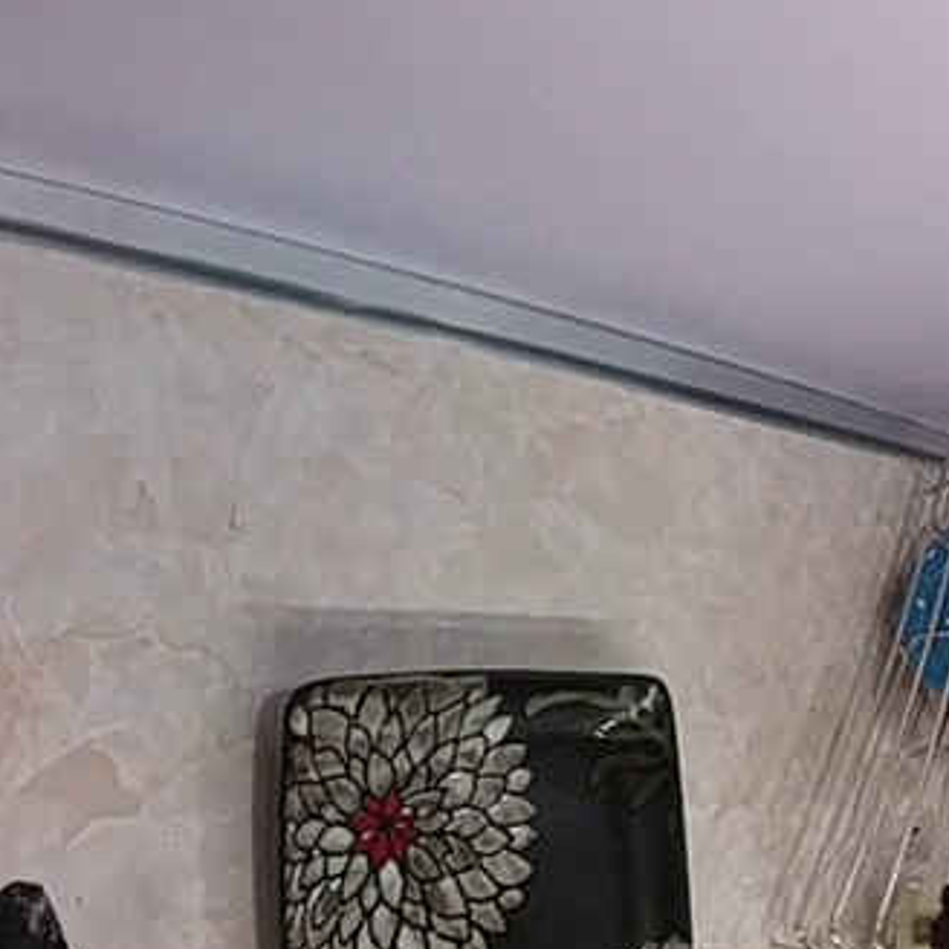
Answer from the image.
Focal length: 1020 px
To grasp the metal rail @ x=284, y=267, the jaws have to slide left.
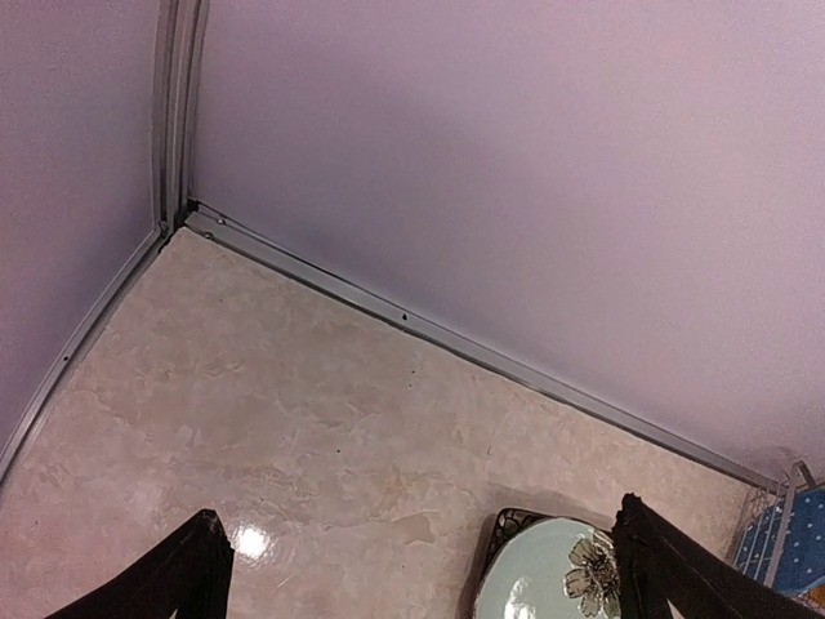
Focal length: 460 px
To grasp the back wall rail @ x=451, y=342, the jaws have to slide right.
